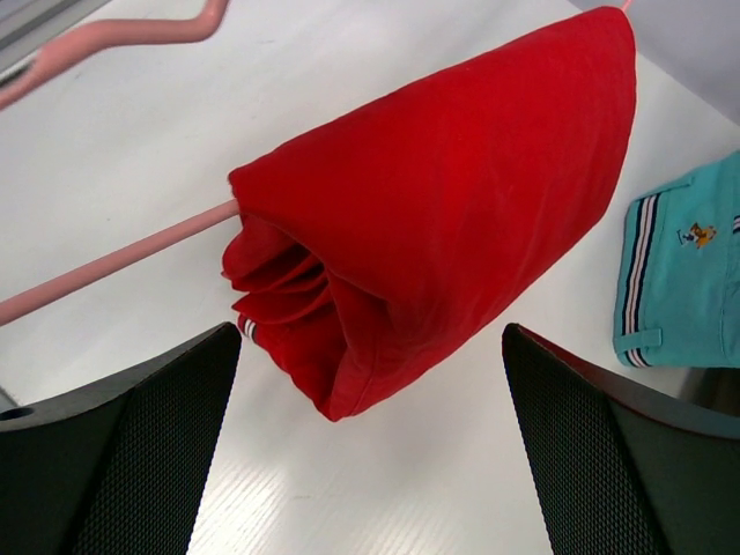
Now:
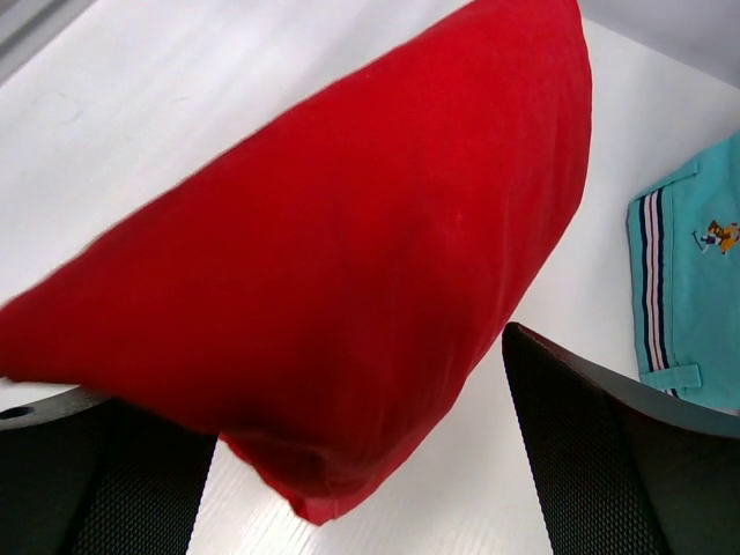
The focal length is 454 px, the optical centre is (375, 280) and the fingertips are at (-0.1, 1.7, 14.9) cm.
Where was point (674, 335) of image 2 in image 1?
[647, 307]
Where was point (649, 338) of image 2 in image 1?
[626, 309]
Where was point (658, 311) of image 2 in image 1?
[638, 289]
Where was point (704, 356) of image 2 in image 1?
[668, 323]
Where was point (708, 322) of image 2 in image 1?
[675, 297]
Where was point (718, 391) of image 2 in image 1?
[673, 349]
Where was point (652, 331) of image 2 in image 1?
[630, 304]
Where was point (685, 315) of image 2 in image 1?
[659, 291]
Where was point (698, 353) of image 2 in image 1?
[664, 320]
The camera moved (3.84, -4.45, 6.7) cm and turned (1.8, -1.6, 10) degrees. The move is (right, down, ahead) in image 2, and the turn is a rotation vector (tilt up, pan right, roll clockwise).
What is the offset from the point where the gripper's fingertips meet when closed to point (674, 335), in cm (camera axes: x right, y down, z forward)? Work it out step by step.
Same point in image 1: (647, 307)
Lens distortion: small
With the camera's turn undone = (647, 307) rotated by (-1.8, 1.6, -10) degrees = (667, 272)
Shift in y = 272 − 335 = -63 px
Pixels from centre = 272 − 280 = -8 px
Depth = (focal length × move down − pixels from centre × move ahead) ÷ shift = (454 × (-4.45) − (-8) × 6.7) ÷ (-63) = (-2020.3 − (-53.6)) ÷ (-63) = -1966.7 ÷ (-63) = 31.2 cm
Right of the camera ≈ 20.8 cm
Down from the camera ≈ 3.9 cm
From the fingertips = (right, down, depth) − fingertips = (20.8, 3.9, 31.2) − (-0.1, 1.7, 14.9) = (20.9, 2.2, 16.3) cm
Would closing now pinch that exact spot? no
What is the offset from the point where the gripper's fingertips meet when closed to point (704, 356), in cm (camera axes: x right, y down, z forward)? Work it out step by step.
Same point in image 1: (668, 323)
Lens distortion: small
With the camera's turn undone = (668, 323) rotated by (-1.8, 1.6, -10) degrees = (691, 285)
Shift in y = 285 − 356 = -71 px
Pixels from centre = 285 − 280 = 5 px
Depth = (focal length × move down − pixels from centre × move ahead) ÷ shift = (454 × (-4.45) − 5 × 6.7) ÷ (-71) = (-2020.3 − 33.5) ÷ (-71) = -2053.8 ÷ (-71) = 28.9 cm
Right of the camera ≈ 21.3 cm
Down from the camera ≈ 4.9 cm
From the fingertips = (right, down, depth) − fingertips = (21.3, 4.9, 28.9) − (-0.1, 1.7, 14.9) = (21.4, 3.2, 14.0) cm
Would closing now pinch that exact spot? no
